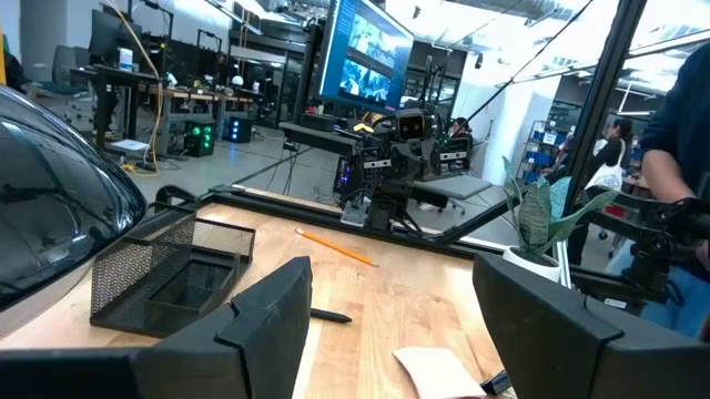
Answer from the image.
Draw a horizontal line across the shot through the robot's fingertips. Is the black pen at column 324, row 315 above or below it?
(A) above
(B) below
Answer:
B
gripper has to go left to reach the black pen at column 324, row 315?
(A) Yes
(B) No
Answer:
A
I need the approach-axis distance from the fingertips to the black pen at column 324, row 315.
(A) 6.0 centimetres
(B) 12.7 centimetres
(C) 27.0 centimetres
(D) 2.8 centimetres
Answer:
C
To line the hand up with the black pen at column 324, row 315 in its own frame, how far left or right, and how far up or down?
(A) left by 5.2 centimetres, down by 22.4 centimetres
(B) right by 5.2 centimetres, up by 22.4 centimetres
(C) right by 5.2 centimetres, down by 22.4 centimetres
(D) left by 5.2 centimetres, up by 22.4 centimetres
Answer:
A
